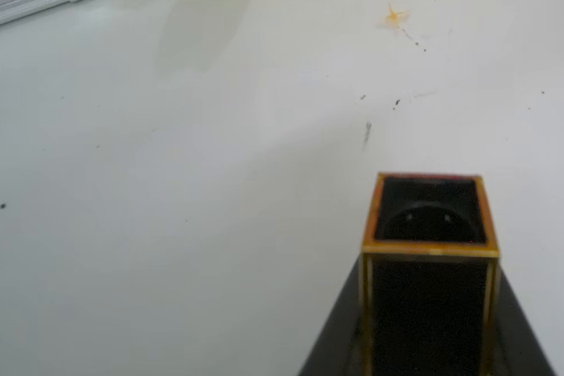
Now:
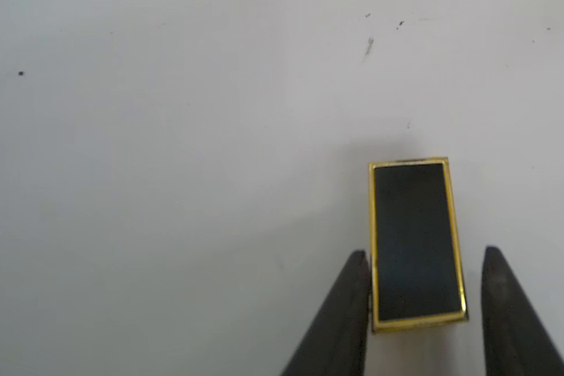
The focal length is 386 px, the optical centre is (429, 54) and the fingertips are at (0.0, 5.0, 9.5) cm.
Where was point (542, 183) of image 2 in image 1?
[554, 264]
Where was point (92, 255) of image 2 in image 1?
out of view
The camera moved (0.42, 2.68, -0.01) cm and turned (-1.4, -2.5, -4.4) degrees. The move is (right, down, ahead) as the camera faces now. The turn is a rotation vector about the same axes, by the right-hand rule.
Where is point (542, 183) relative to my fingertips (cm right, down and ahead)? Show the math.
Same point in image 1: (554, 264)
Lens distortion: small
With the camera's turn undone = (554, 264) rotated by (1.4, 2.5, 4.4) degrees = (555, 264)
Parallax in y = 264 − 183 = 81 px
Pixels from centre = 264 − 54 = 210 px
Depth = (focal length × move down − pixels from centre × move ahead) / parallax = (386 × 2.68 − 210 × (-0.01)) / 81 = (1034.48 − (-2.1)) / 81 = 1036.58 / 81 = 12.8 cm
Right of the camera ≈ 3.7 cm
Down from the camera ≈ 4.0 cm
Offset = (right, down, depth) − fingertips = (3.7, 4.0, 12.8) − (0.0, 5.0, 9.5) = (3.7, -1.0, 3.3) cm
If I closed now, would that point be between the fingertips? no
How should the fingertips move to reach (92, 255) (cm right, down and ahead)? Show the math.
Same point in image 1: out of view, so can't triangulate
Depth ≈ 10.8 cm
Right of the camera ≈ -9.4 cm
Down from the camera ≈ 5.3 cm
Offset = (right, down, depth) − fingertips = (-9.4, 5.3, 10.8) − (0.0, 5.0, 9.5) = (-9.4, 0.3, 1.3) cm
If I closed now, would that point be between the fingertips? no
